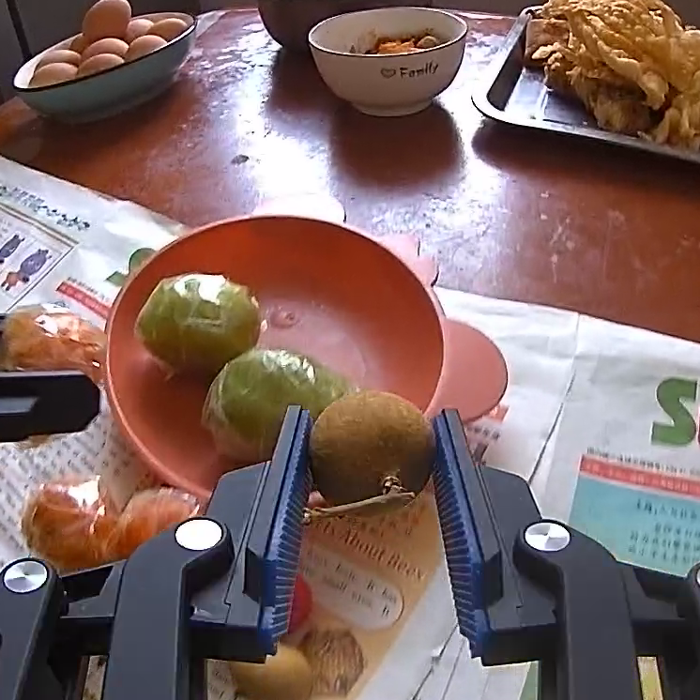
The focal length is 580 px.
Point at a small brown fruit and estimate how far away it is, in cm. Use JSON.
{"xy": [373, 446], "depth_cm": 10.8}
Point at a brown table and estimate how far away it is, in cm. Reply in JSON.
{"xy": [378, 174], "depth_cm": 35.2}
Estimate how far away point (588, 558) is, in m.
0.073
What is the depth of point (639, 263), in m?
0.277
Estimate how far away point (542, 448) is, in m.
0.203
